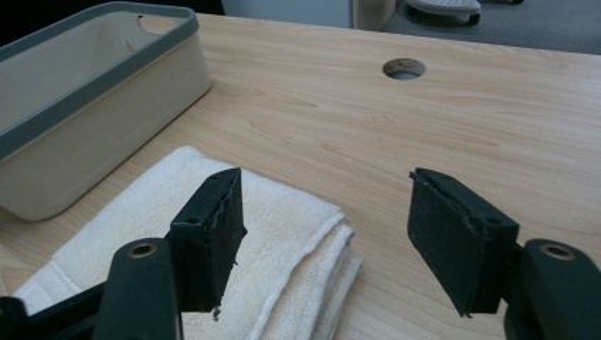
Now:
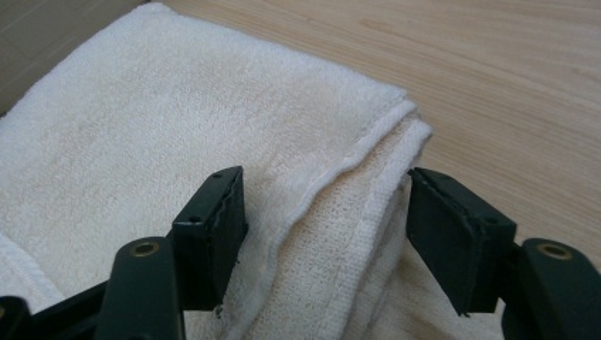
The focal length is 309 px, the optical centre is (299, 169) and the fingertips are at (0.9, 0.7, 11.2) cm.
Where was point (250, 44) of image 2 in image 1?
[249, 179]
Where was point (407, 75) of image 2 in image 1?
[351, 185]
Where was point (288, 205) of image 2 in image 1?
[277, 277]
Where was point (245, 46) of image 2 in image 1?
[247, 180]
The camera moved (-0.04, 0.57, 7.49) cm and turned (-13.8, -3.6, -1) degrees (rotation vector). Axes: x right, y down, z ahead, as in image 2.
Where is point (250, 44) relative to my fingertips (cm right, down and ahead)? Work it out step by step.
Same point in image 1: (249, 179)
Lens distortion: small
Without the rotation = (249, 179) rotated by (13.8, 3.6, 1) degrees = (268, 103)
Parallax in y = 103 − 44 = 59 px
Pixels from centre = 103 − 169 = -66 px
Depth = (focal length × move down − pixels from centre × move ahead) / parallax = (309 × 0.57 − (-66) × 7.49) / 59 = (176.13 − (-494.34)) / 59 = 670.47 / 59 = 11.4 cm
Right of the camera = (x − centre x) × depth / focal length = (250 − 299) × 11.4 / 309 = -1.8 cm
Down from the camera = (y − centre y) × depth / focal length = (44 − 169) × 11.4 / 309 = -4.6 cm
From the fingertips = (right, down, depth) − fingertips = (-1.8, -4.6, 11.4) − (0.9, 0.7, 11.2) = (-2.7, -5.3, 0.2) cm
Between the fingers? no
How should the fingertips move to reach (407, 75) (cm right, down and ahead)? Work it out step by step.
Same point in image 1: (351, 185)
Lens distortion: small
Without the rotation = (351, 185) rotated by (13.8, 3.6, 1) degrees = (373, 111)
Parallax in y = 111 − 75 = 36 px
Pixels from centre = 111 − 169 = -58 px
Depth = (focal length × move down − pixels from centre × move ahead) / parallax = (309 × 0.57 − (-58) × 7.49) / 36 = (176.13 − (-434.42)) / 36 = 610.55 / 36 = 17.0 cm
Right of the camera = (x − centre x) × depth / focal length = (407 − 299) × 17.0 / 309 = 5.9 cm
Down from the camera = (y − centre y) × depth / focal length = (75 − 169) × 17.0 / 309 = -5.2 cm
From the fingertips = (right, down, depth) − fingertips = (5.9, -5.2, 17.0) − (0.9, 0.7, 11.2) = (5.0, -5.9, 5.8) cm
Between the fingers? no
